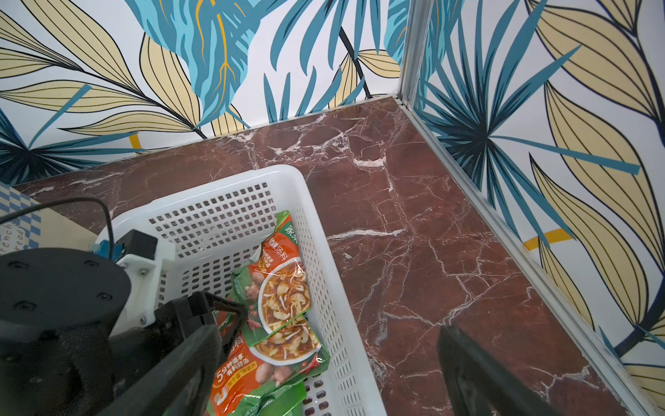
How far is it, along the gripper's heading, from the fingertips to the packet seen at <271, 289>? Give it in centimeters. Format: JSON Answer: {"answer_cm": 16.2}
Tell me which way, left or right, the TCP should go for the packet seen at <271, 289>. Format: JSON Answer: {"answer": "left"}
